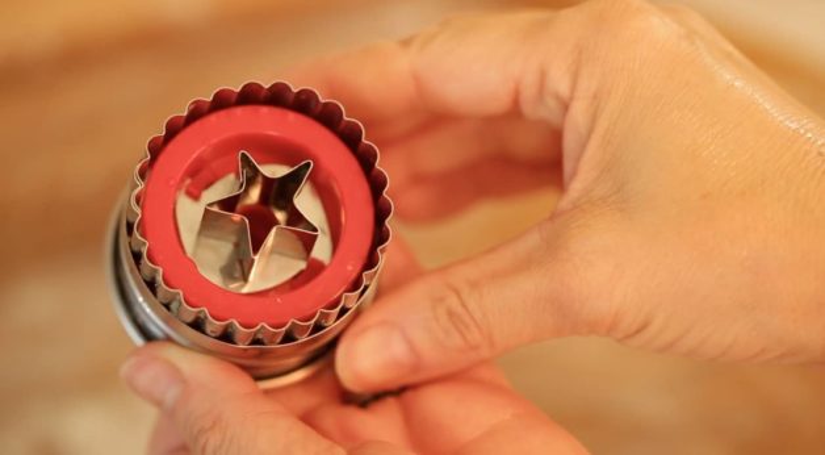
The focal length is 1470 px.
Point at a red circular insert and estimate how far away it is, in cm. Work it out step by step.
Position in the image: (220, 161)
Edges: (154, 163), (367, 255)
Apparent size = sqrt((367 - 154)^2 + (255 - 163)^2) = 232 px
Real size: about 4.5 cm
Distance = focal length * real size / apparent size = 1470 * 4.5 / 232 = 28.5 cm
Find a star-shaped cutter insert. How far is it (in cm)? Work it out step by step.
Position in the image: (258, 229)
Edges: (227, 288), (305, 161)
Apparent size = sqrt((305 - 227)^2 + (288 - 161)^2) = 149 px
Real size: about 2.9 cm
Distance = focal length * real size / apparent size = 1470 * 2.9 / 149 = 28.6 cm
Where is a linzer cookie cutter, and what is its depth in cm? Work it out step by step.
Position in the image: (252, 230)
Edges: (176, 341), (336, 104)
Apparent size = sqrt((336 - 176)^2 + (341 - 104)^2) = 286 px
Real size: about 5.6 cm
Distance = focal length * real size / apparent size = 1470 * 5.6 / 286 = 28.8 cm
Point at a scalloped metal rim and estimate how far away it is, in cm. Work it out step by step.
Position in the image: (325, 119)
Edges: (209, 334), (317, 95)
Apparent size = sqrt((317 - 209)^2 + (334 - 95)^2) = 262 px
Real size: about 5.1 cm
Distance = focal length * real size / apparent size = 1470 * 5.1 / 262 = 28.6 cm
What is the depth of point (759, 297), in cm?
29.1
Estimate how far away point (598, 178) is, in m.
0.30
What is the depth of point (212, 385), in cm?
29.0
